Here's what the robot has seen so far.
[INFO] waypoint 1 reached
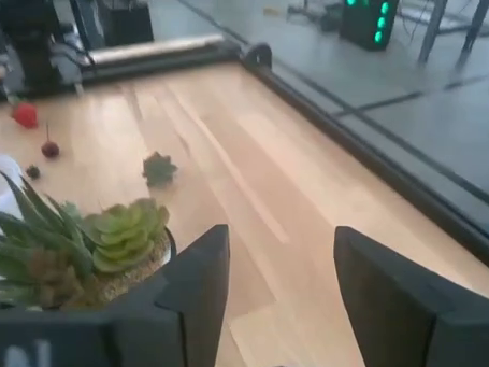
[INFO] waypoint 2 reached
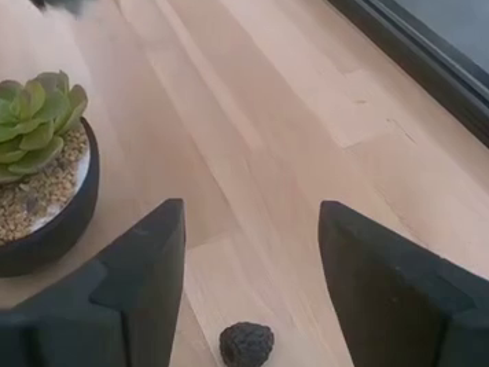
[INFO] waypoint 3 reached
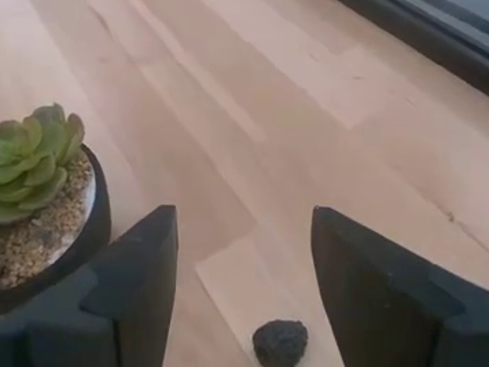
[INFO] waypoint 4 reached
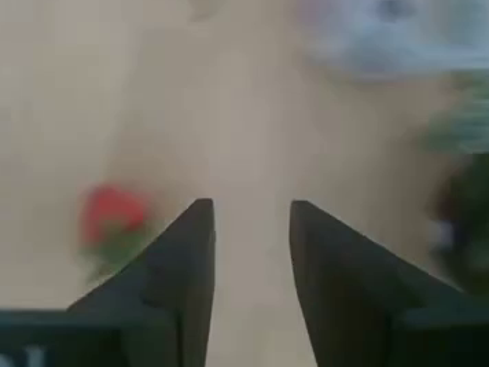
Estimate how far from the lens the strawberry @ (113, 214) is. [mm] 217 millimetres
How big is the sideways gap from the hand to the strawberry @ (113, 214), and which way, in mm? left 57 millimetres
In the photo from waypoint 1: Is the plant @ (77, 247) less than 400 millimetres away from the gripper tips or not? yes
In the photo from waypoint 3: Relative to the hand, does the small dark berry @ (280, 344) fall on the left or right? right
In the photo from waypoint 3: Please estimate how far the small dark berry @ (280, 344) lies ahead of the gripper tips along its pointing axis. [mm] 70 millimetres
